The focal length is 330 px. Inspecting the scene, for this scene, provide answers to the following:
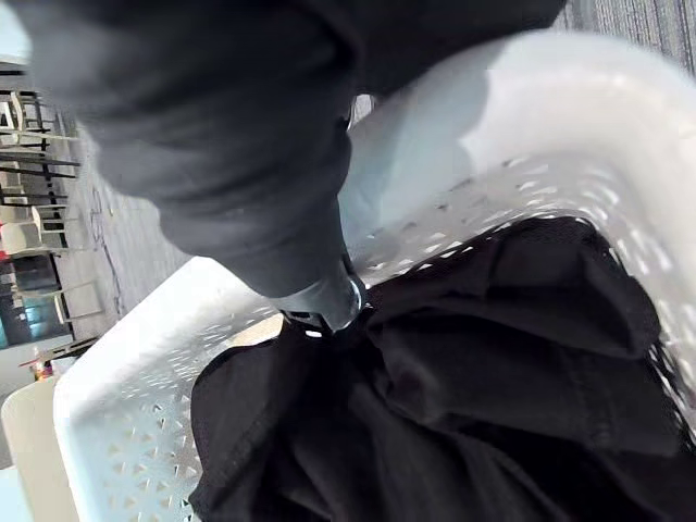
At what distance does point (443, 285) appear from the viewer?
103 millimetres

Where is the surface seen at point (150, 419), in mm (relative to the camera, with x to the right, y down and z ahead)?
(-117, 92, 198)

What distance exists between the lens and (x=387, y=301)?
11.1 cm

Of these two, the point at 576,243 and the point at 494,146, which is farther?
the point at 576,243

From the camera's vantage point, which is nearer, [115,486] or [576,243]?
[576,243]

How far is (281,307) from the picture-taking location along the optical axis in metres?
0.079

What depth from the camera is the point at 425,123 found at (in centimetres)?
6.4

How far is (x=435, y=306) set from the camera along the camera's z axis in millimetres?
105

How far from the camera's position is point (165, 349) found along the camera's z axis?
123 millimetres

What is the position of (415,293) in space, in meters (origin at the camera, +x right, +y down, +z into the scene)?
(0.024, 0.007, 0.107)

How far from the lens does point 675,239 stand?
0.064m

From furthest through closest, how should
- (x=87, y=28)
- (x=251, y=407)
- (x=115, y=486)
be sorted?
(x=115, y=486), (x=251, y=407), (x=87, y=28)

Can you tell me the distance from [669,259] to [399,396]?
0.252 ft

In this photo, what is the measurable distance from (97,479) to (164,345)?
129mm

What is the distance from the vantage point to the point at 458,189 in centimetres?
7.3

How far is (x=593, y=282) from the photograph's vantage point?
0.087m

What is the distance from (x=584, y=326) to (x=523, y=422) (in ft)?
0.099

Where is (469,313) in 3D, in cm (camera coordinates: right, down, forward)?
(3.9, 1.3, 10.0)

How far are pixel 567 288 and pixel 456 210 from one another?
4.2 cm

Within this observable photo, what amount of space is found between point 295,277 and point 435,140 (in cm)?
4.0

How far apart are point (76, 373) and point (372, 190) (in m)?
0.191

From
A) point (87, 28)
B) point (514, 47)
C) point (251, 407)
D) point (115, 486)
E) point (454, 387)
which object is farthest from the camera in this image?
point (115, 486)

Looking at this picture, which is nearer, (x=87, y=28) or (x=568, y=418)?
(x=87, y=28)
